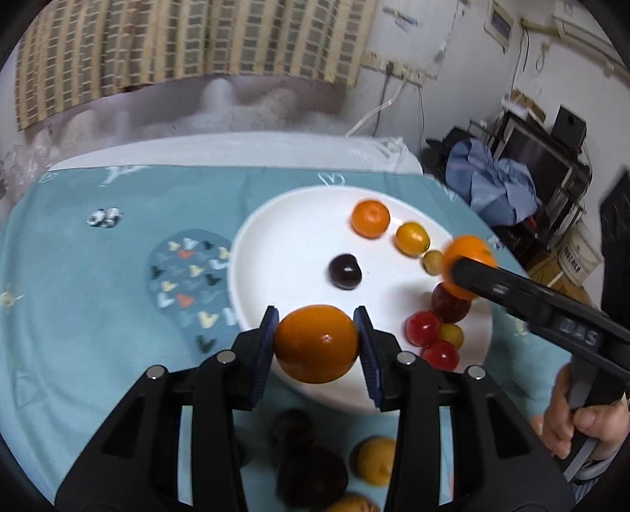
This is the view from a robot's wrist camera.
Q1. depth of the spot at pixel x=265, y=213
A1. 23.1 cm

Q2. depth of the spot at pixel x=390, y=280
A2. 23.7 cm

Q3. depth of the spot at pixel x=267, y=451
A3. 11.4 cm

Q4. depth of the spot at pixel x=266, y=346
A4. 9.0 cm

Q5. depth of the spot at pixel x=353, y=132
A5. 95.7 cm

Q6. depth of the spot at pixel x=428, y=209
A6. 32.6 cm

